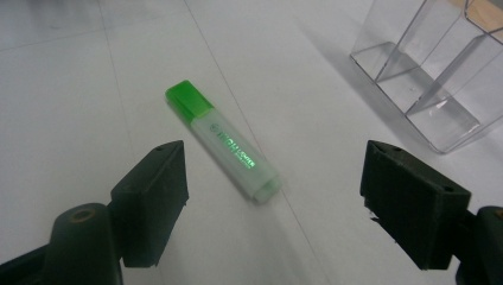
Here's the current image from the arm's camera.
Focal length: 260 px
The highlighter pen at (250,170): how wide (millimeters)? Roughly is fine. Tell me briefly.
24 millimeters or so.
Say the depth of the highlighter pen at (250,170). Measure in millimeters. Roughly is fine. Tell me briefly.
Looks like 175 millimeters.
